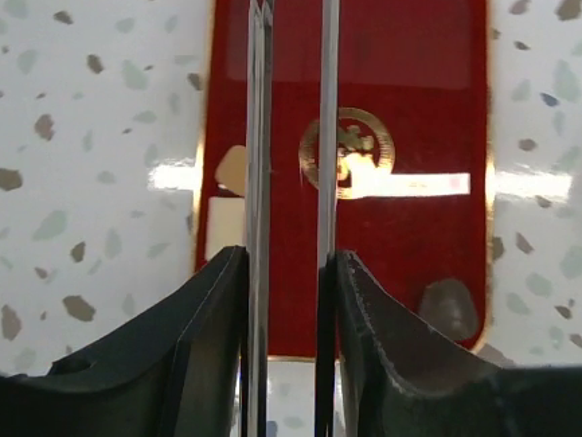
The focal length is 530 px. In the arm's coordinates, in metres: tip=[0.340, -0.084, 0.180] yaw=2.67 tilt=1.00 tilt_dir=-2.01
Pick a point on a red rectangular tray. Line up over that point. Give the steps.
Red rectangular tray: pixel (414, 10)
Where the gripper would land: (311, 256)
Gap right in the picture ≈ 0.064 m
Gap up in the picture ≈ 0.152 m
Picture right, in the arm's axes = (cos(yaw), sin(yaw)) = (cos(2.67), sin(2.67)) = (-0.891, 0.454)
Picture up, in the arm's axes = (-sin(yaw), cos(yaw)) = (-0.454, -0.891)
Move = gap right * picture right + gap up * picture up = 0.064 * (-0.891, 0.454) + 0.152 * (-0.454, -0.891) = (-0.126, -0.106) m
Target = tip + move = (0.340, -0.084) + (-0.126, -0.106) = (0.214, -0.190) m
Distance to move = sqrt((-0.126)^2 + (-0.106)^2) = 0.165 m
Lined up already (within 0.02 m)? 0.165 >= 0.02, so no
